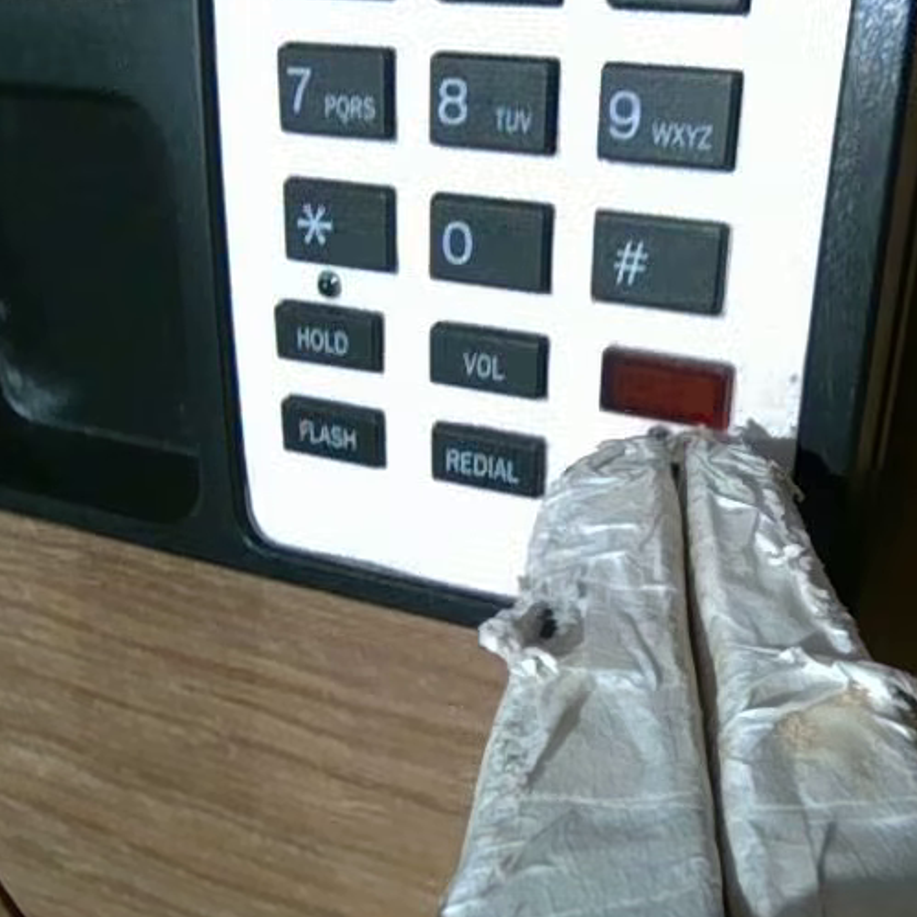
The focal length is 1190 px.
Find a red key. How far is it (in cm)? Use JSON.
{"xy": [667, 383], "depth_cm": 13.4}
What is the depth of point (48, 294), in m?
0.178
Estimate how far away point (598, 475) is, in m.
0.120
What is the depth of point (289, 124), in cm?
14.0
